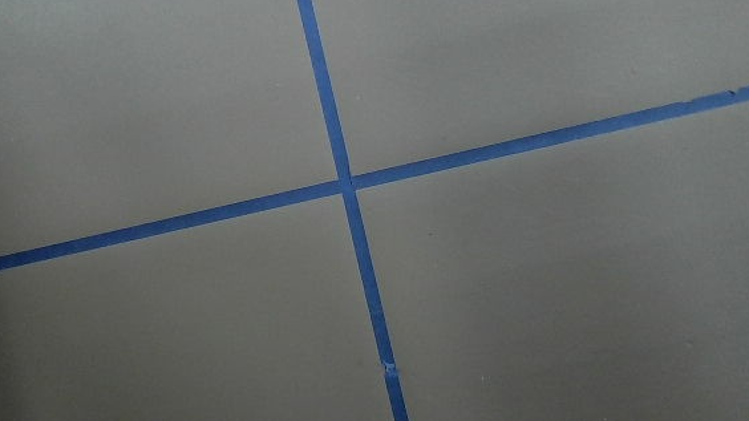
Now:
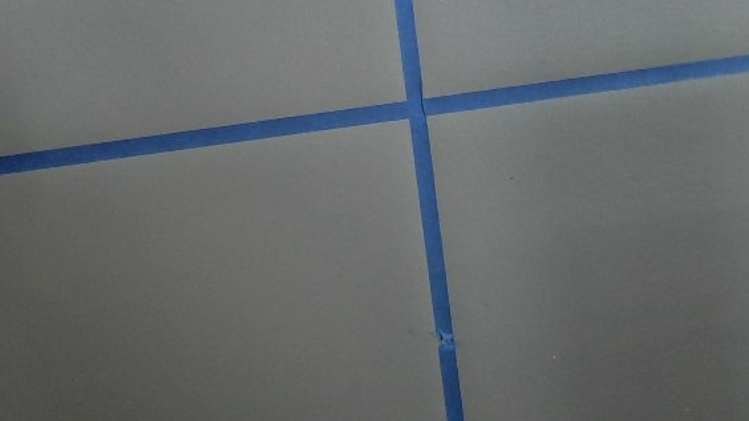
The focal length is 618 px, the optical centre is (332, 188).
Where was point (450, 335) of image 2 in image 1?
[393, 364]
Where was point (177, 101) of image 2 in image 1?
[162, 195]
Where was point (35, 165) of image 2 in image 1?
[63, 252]
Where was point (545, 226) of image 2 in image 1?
[462, 271]
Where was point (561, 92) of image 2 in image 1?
[464, 161]
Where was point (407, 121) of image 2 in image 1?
[340, 195]
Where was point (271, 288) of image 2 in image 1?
[246, 335]
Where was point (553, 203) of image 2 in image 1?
[467, 252]
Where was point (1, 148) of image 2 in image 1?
[38, 241]
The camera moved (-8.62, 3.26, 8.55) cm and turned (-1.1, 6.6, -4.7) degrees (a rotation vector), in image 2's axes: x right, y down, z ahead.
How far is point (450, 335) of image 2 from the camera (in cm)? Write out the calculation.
Same point in image 1: (393, 364)
Lens distortion: small
With the camera's turn undone = (393, 364) rotated by (1.1, -6.6, 4.7) degrees = (308, 352)
Disparity in x = 308 - 450 = -142 px
Pixels from centre = 308 - 332 = -24 px
Depth = (focal length * move right - pixels from centre * move ahead) / disparity = (618 * (-8.62) - (-24) * 8.55) / (-142) = (-5327.16 - (-205.2)) / (-142) = -5121.96 / (-142) = 36.1 cm
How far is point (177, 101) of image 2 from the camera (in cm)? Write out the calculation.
Same point in image 1: (162, 195)
Lens distortion: small
With the camera's turn undone = (162, 195) rotated by (1.1, -6.6, 4.7) degrees = (83, 166)
Disparity in x = 83 - 177 = -94 px
Pixels from centre = 83 - 332 = -249 px
Depth = (focal length * move right - pixels from centre * move ahead) / disparity = (618 * (-8.62) - (-249) * 8.55) / (-94) = (-5327.16 - (-2128.95)) / (-94) = -3198.21 / (-94) = 34.0 cm
